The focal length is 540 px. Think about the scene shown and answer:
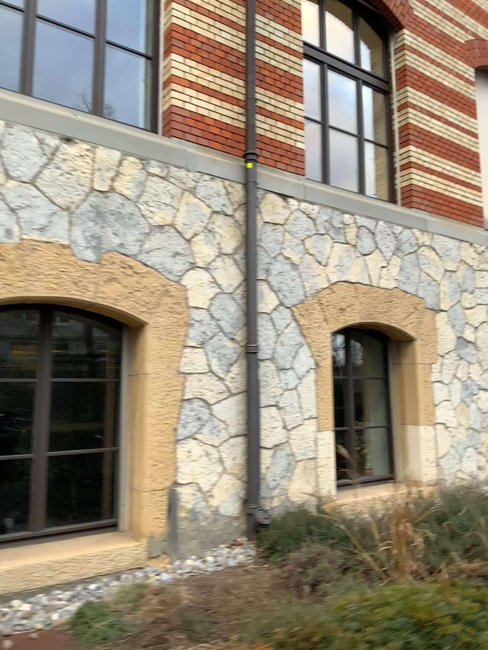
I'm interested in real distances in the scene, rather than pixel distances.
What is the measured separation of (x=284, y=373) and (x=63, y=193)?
2.45 m

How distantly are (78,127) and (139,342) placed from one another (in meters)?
1.71

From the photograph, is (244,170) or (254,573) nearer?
(254,573)

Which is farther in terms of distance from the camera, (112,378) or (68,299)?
(112,378)

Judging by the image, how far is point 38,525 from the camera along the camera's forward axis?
3.94m

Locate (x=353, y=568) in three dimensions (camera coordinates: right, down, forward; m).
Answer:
(0.74, 1.68, 3.61)

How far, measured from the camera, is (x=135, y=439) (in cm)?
423

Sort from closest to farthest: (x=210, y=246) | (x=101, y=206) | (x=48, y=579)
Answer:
1. (x=48, y=579)
2. (x=101, y=206)
3. (x=210, y=246)

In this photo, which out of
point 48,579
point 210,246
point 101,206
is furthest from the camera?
point 210,246

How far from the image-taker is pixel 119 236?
4.18 m

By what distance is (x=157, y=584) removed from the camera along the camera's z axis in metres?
3.63

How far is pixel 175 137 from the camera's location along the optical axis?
4.72 metres

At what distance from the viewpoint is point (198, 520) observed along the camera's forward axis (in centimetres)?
429

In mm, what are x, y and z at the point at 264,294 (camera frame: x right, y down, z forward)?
(194, -213, 4906)

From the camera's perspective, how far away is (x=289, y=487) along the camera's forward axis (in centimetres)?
491

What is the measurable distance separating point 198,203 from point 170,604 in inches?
120

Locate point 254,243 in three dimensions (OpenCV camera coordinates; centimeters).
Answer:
(10, -67, 484)

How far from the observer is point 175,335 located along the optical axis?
14.3ft

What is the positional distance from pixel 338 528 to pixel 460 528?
0.82 metres

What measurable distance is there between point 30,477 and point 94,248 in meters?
1.75

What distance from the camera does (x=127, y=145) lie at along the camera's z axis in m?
4.32

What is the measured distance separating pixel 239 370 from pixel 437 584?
125 inches

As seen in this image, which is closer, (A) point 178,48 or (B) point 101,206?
(B) point 101,206
